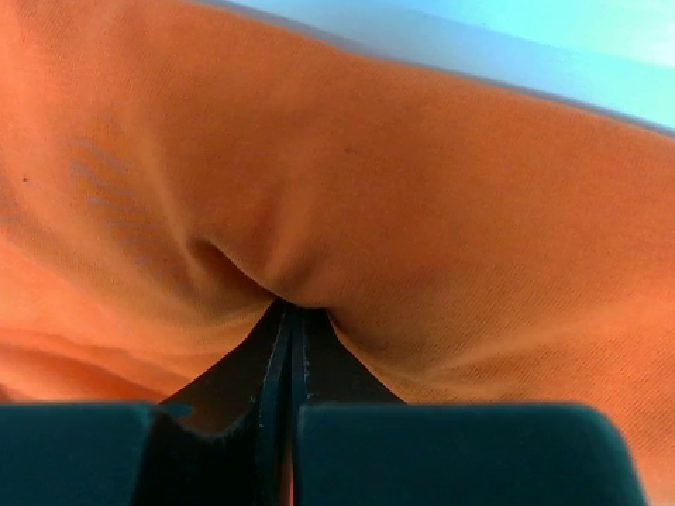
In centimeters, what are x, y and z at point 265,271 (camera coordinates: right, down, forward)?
(-1.5, 0.4, 11.3)

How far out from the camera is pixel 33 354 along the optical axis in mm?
172

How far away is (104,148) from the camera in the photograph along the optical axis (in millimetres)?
114

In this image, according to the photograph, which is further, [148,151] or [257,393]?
[148,151]

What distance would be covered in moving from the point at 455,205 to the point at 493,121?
0.052ft

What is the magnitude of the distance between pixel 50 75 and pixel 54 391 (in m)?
0.103

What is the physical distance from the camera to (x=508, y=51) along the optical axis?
0.102m

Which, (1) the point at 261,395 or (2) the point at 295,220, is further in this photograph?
(2) the point at 295,220

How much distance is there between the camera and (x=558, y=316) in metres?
0.103

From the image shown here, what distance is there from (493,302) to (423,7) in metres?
0.056

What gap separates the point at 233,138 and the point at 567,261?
0.213 feet

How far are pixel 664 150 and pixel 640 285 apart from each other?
23 millimetres

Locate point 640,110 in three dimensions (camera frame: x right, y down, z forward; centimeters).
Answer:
(5.6, -2.6, 10.3)

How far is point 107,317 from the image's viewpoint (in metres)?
0.151

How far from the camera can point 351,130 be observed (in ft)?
0.325

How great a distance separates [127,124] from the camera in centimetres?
10.9

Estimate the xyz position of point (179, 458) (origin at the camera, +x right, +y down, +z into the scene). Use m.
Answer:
(-0.011, 0.014, 0.039)

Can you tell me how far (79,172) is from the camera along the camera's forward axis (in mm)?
118

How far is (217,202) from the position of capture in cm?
11.0

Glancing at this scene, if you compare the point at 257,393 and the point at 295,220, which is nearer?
the point at 257,393

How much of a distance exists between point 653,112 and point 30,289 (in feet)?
0.536
